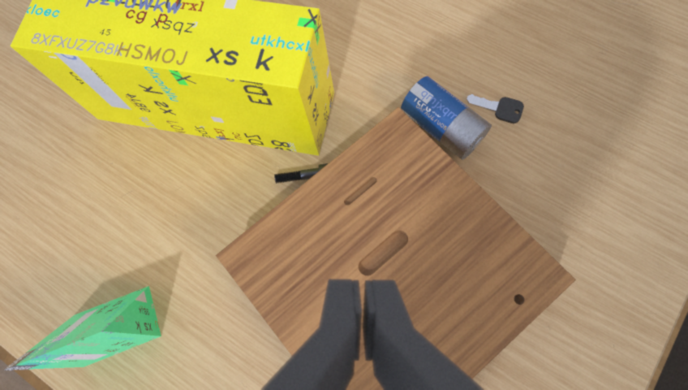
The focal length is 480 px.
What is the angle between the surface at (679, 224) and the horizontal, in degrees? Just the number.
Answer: 0
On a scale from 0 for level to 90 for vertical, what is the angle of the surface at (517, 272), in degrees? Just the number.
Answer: 0
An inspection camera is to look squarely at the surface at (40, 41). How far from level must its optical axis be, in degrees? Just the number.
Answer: 90
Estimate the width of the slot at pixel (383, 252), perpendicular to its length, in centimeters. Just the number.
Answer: 1
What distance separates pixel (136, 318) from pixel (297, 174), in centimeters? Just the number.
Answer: 15
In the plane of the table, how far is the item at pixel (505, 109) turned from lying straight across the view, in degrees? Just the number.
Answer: 21
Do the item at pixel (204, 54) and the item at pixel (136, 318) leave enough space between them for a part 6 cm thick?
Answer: Yep.
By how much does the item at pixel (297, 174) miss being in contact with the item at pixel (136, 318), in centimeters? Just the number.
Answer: 12
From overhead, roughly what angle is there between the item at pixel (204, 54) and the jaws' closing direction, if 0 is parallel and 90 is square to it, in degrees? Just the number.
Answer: 11
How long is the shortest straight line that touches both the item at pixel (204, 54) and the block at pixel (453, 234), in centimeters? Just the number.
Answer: 3
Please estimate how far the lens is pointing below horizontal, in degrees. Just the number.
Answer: 71
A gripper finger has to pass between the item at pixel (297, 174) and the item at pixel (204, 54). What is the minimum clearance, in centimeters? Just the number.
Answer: 1
